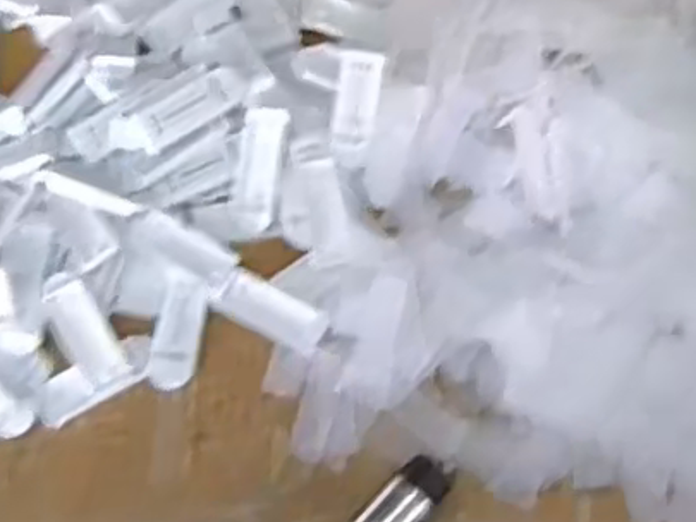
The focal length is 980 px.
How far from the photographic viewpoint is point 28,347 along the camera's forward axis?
461 millimetres

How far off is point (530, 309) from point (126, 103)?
0.745ft

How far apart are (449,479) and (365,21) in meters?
0.235

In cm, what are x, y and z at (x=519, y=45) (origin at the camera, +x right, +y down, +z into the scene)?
(8.0, -9.8, 45.7)

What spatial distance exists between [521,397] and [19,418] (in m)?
0.225

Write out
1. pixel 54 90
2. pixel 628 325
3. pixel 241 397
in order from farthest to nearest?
pixel 54 90 > pixel 241 397 > pixel 628 325

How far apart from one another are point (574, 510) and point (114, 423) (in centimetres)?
21.3

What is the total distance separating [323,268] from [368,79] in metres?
0.095

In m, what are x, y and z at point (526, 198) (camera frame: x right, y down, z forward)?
(0.081, -0.028, 0.441)

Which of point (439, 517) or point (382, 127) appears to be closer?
point (439, 517)

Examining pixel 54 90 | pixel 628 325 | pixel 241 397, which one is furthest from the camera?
pixel 54 90

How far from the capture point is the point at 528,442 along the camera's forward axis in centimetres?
42.8

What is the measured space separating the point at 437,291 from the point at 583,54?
128 millimetres

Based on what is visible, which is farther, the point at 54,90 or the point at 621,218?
the point at 54,90

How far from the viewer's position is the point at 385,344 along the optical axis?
43.2cm

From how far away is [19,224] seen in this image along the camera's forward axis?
475 millimetres

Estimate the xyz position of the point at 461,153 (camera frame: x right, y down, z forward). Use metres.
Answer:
(0.053, -0.049, 0.459)

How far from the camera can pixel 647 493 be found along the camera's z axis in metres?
0.402

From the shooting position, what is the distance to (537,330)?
0.405 metres

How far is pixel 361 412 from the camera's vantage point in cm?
43.7

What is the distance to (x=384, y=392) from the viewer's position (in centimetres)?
43.4

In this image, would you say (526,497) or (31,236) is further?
(31,236)

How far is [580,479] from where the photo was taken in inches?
15.88
